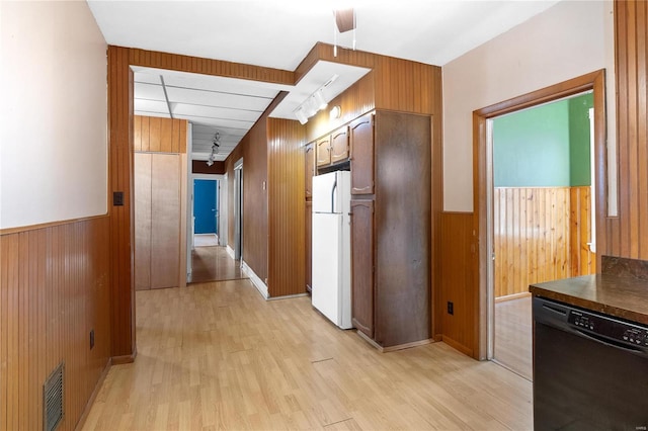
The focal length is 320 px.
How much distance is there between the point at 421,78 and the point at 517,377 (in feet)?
8.40

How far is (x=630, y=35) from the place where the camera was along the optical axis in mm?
1586

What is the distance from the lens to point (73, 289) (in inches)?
68.9

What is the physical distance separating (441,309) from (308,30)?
261 cm

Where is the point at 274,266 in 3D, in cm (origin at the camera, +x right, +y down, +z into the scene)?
(-66, 69, 427)

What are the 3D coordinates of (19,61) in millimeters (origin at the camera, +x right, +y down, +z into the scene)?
(-1168, -593, 1220)

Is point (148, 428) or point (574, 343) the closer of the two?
point (574, 343)

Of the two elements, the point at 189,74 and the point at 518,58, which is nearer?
the point at 518,58

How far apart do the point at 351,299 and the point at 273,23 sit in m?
2.51

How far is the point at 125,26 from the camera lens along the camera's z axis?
230cm

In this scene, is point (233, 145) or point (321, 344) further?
point (233, 145)

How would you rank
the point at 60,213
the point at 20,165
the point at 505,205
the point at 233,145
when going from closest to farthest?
the point at 20,165, the point at 60,213, the point at 505,205, the point at 233,145

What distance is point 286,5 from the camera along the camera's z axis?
6.76 feet

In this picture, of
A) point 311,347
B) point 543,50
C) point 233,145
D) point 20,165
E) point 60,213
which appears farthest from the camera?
point 233,145

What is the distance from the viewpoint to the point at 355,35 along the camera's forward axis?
2.45 meters

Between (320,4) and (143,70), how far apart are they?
1.68 m

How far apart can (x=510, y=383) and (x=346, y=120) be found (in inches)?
102

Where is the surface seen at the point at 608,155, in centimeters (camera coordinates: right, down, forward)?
(155, -33, 174)

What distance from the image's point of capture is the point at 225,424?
1831mm

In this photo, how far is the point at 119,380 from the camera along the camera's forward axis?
7.54ft

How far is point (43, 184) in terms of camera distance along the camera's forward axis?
1.41 m

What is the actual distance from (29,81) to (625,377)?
2.57 m

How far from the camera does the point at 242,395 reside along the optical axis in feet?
6.95
